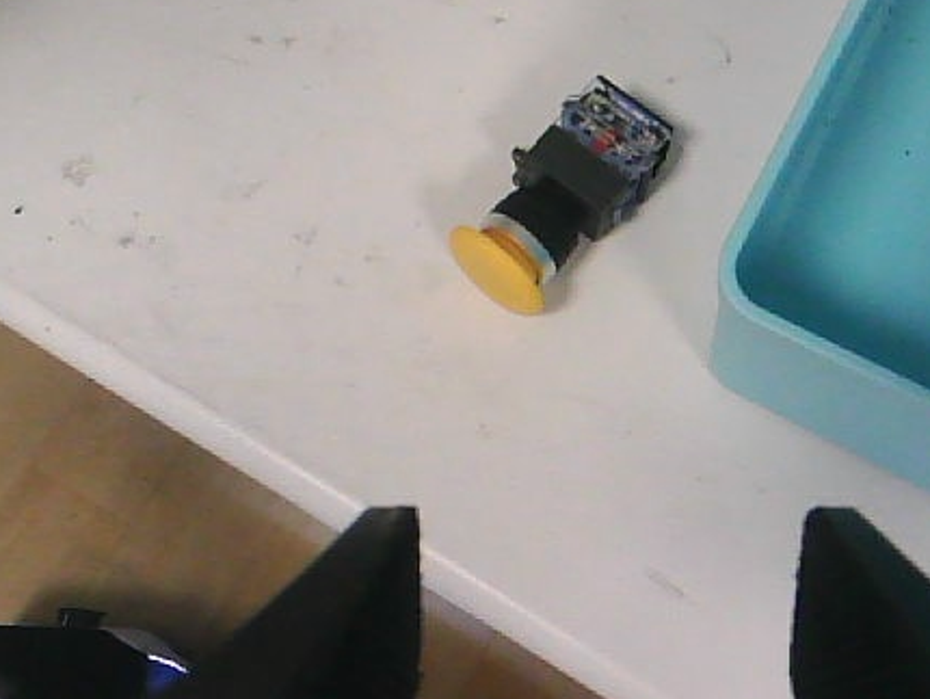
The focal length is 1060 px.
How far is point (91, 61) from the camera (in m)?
0.383
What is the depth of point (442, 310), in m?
0.362
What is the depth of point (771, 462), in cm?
35.2
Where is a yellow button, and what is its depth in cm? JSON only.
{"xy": [492, 260], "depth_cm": 33.5}
